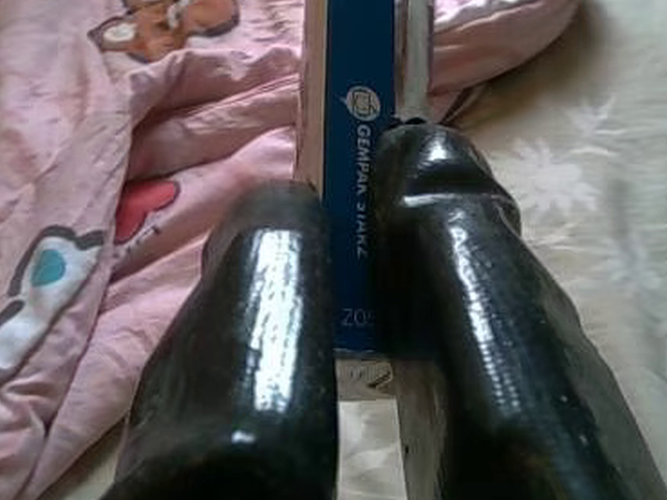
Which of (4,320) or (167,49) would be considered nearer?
(4,320)

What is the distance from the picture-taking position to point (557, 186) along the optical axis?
53.4cm

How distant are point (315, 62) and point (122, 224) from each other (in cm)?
43.1

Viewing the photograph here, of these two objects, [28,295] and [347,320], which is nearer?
[347,320]

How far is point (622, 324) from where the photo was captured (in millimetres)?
444

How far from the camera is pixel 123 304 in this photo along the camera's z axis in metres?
0.460

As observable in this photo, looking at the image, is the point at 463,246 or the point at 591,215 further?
the point at 591,215

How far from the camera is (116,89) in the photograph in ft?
1.722

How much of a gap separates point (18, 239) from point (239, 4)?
1.290 feet

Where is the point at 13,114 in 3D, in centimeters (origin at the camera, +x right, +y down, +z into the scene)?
(-28.7, -12.1, 62.7)

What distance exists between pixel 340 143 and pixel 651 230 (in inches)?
17.74

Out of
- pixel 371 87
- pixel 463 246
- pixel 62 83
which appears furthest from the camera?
pixel 62 83

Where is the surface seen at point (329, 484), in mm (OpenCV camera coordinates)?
(0, 21, 65)

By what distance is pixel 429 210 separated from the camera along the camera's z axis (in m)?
0.076

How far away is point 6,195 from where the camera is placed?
54.0 cm

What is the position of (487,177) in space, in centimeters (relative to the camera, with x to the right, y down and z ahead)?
(1.7, -0.8, 8.2)

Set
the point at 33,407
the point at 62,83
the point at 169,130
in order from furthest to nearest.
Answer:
the point at 62,83 → the point at 169,130 → the point at 33,407

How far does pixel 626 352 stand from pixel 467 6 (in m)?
0.313

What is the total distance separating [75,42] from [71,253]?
15.01 inches

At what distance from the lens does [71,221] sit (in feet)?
1.495

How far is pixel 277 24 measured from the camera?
708 mm

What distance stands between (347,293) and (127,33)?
2.407 feet

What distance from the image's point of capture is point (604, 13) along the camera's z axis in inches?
27.02
